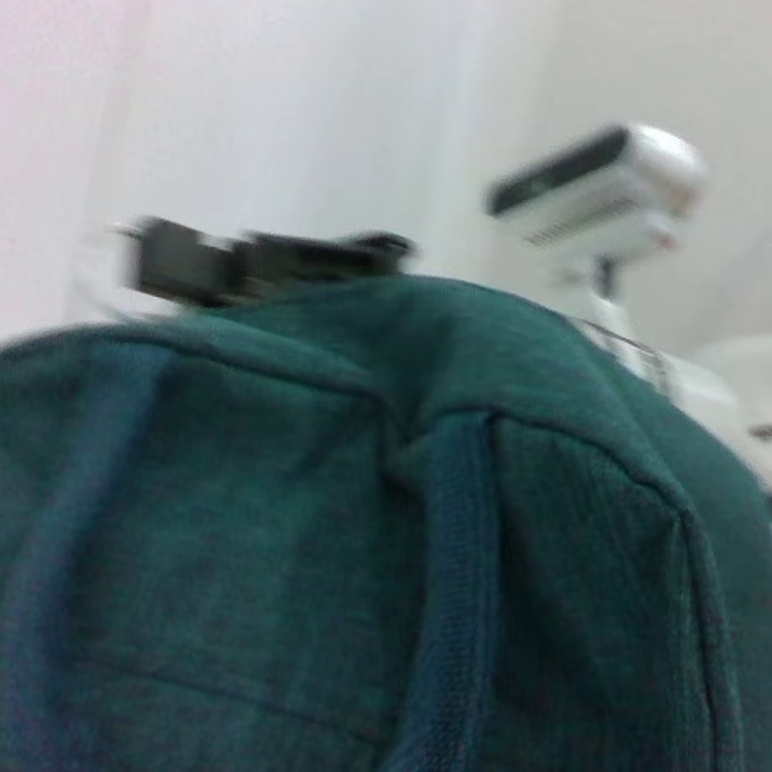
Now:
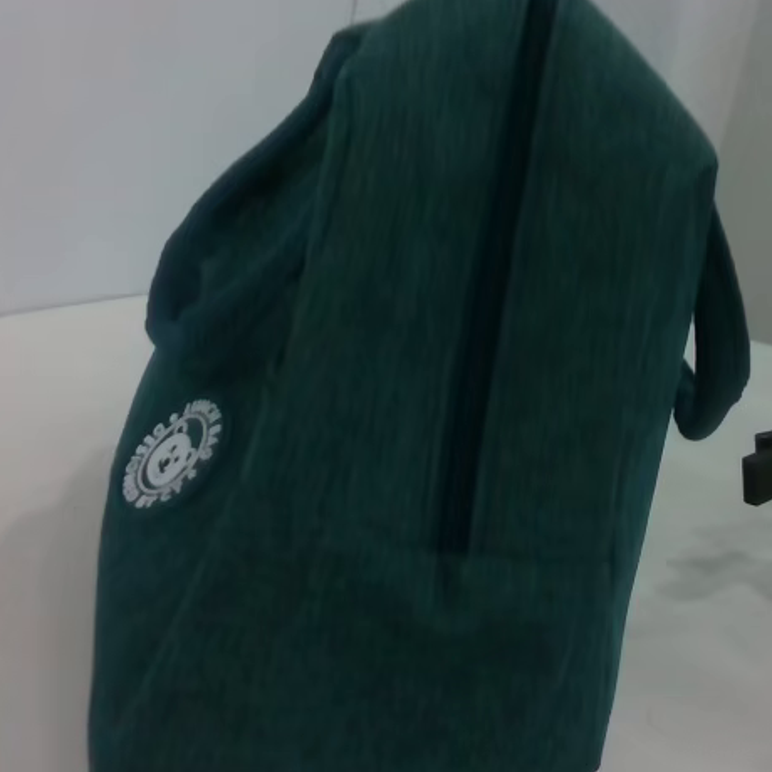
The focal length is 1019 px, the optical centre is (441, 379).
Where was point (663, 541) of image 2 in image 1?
out of view
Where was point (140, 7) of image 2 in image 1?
out of view
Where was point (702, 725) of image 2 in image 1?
out of view
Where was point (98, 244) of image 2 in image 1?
out of view
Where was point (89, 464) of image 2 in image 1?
out of view
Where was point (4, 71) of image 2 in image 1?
out of view
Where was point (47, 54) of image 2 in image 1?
out of view
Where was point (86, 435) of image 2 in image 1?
out of view
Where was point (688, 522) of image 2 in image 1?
out of view
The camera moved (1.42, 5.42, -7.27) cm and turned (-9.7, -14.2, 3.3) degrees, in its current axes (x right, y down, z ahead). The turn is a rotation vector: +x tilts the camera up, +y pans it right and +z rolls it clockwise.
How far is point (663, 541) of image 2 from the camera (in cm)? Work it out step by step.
Same point in image 1: out of view, so can't triangulate
Depth by eye: about 46.1 cm
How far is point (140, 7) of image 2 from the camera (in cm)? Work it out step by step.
Same point in image 1: out of view, so can't triangulate
Depth by eye: about 56.8 cm
